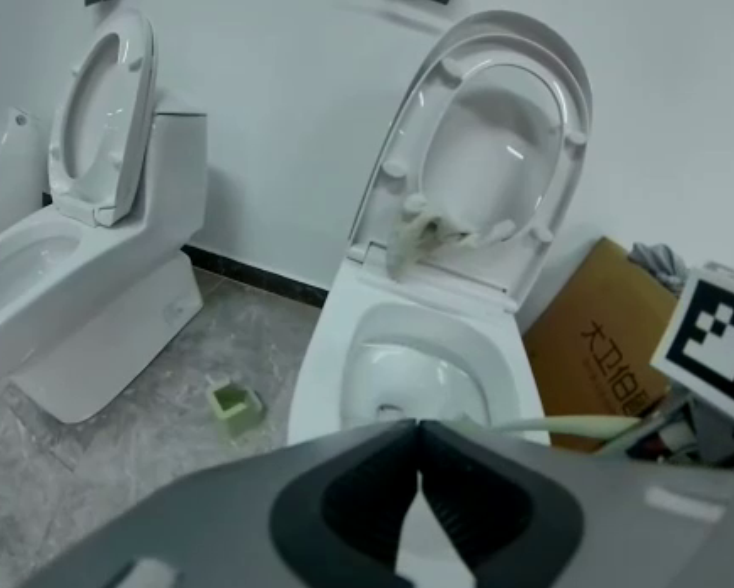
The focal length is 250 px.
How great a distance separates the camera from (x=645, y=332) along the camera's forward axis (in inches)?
15.29

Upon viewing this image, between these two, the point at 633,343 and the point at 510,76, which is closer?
the point at 510,76

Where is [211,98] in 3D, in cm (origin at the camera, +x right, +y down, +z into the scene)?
(-48.7, -57.4, 61.7)

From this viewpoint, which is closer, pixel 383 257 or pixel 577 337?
pixel 383 257

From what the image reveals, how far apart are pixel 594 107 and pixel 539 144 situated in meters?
0.357

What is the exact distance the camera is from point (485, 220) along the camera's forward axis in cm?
46.6

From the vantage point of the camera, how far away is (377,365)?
510 millimetres

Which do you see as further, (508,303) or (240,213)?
(240,213)

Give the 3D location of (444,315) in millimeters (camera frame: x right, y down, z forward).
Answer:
(142, 39, 450)

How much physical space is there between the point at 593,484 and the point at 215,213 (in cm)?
104.3

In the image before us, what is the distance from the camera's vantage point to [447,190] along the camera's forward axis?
45.4 centimetres

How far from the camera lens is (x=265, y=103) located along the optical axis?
0.613 m

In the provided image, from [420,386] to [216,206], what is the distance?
859mm

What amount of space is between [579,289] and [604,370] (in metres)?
0.298

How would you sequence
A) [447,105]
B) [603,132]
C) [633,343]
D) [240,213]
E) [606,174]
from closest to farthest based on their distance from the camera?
[447,105], [633,343], [603,132], [606,174], [240,213]

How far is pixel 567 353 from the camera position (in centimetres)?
63.6

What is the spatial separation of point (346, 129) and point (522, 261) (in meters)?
0.557

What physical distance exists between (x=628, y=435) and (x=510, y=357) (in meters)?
0.287

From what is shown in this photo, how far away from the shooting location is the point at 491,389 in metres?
0.395

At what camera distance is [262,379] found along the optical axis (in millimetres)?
711

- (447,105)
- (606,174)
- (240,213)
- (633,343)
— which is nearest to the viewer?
(447,105)

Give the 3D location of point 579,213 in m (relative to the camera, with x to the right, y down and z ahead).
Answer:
(0.653, -0.258, 0.607)

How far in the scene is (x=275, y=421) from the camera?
2.056ft
